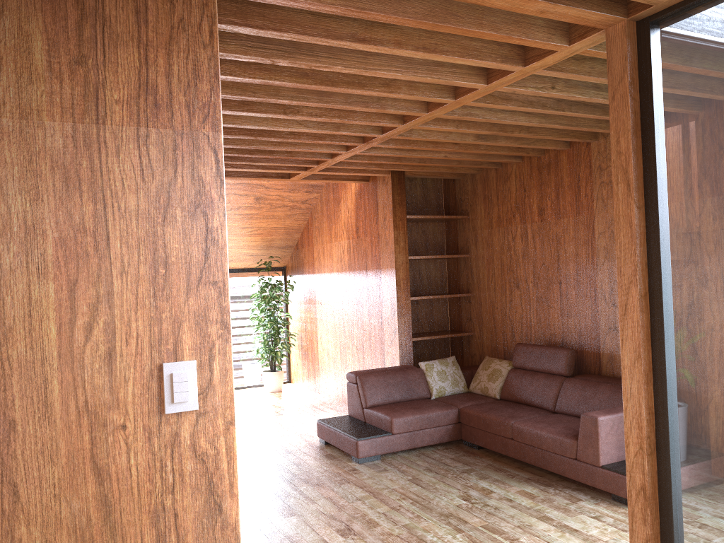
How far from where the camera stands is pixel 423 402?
16.8 ft

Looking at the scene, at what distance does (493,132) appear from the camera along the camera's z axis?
4200 mm

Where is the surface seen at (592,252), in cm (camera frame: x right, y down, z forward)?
(166, -17, 473)

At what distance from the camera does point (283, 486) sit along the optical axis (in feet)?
13.6

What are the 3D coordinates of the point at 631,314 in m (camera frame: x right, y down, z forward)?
(1.00, 0.15, 2.41)

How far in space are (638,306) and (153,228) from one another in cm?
177

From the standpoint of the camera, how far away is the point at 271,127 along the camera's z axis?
12.4ft

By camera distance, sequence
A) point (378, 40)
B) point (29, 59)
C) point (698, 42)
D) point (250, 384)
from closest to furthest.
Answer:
1. point (29, 59)
2. point (698, 42)
3. point (378, 40)
4. point (250, 384)

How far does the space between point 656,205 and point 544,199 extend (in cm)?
285

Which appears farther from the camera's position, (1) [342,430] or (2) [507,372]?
(2) [507,372]

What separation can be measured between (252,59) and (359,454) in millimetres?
2975

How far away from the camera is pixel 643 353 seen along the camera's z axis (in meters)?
2.38

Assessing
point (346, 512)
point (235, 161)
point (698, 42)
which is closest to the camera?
point (698, 42)

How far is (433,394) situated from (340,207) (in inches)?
94.4

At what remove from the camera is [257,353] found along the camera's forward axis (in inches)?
306

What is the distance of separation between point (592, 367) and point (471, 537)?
204 cm

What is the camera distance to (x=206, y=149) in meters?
1.62

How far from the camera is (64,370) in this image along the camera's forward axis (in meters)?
1.46

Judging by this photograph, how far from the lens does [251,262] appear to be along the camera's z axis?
8061mm

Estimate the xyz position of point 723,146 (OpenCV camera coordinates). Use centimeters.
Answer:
(120, -44, 214)

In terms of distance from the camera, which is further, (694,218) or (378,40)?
(378,40)

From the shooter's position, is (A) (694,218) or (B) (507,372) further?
(B) (507,372)

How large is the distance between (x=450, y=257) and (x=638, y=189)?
3.62 m
